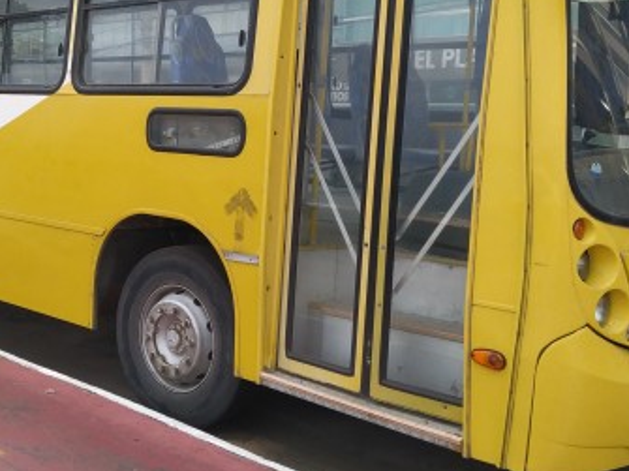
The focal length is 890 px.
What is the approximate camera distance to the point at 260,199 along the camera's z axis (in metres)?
4.39

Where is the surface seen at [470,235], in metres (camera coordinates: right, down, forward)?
(0.63, 0.00, 3.74)

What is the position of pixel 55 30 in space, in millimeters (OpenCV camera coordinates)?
(-1652, -1305, 5524)

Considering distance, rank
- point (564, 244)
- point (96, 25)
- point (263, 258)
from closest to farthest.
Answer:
point (564, 244) → point (263, 258) → point (96, 25)

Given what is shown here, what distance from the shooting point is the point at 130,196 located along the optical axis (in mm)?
5026

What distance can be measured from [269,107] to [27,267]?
2.35 metres

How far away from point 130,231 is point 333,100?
1.63m

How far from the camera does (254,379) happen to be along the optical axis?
4.50m

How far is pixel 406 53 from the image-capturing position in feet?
13.0

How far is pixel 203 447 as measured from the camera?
182 inches

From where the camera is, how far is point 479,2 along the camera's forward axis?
3823mm

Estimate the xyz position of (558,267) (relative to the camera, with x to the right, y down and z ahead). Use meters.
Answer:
(0.91, 0.12, 3.46)

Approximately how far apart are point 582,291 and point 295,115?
1.64 metres

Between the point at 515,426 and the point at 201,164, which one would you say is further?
the point at 201,164

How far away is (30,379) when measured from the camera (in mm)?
5582

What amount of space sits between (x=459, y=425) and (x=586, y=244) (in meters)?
0.95

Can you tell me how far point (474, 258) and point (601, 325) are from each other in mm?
535

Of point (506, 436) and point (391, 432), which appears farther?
point (391, 432)

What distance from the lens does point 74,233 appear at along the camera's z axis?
539 cm

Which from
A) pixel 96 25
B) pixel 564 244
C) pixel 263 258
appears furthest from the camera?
pixel 96 25

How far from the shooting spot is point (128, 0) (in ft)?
16.6

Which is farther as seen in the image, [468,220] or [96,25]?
[96,25]

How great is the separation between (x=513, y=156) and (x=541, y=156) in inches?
4.3
